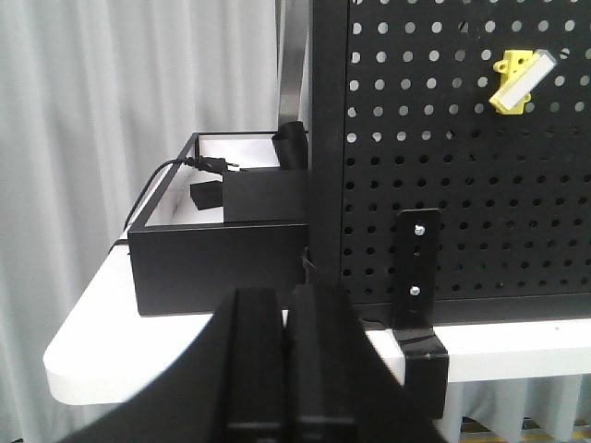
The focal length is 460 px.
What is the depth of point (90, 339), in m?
0.33
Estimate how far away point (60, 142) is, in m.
0.98
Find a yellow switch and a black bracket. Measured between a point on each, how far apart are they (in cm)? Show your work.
Yellow switch: pixel (521, 75), depth ≈ 26.9 cm
Black bracket: pixel (420, 285), depth ≈ 32.2 cm
Difference across the image ≈ 14.0 cm
Depth difference = 32.2 - 26.9 = 5.3 cm
Straight-line distance = √(difference across the image² + depth difference²) = √(14.0² + 5.3²) = 15.0 cm
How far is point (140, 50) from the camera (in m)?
0.96
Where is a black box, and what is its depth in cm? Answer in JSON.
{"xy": [223, 250], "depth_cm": 34.2}
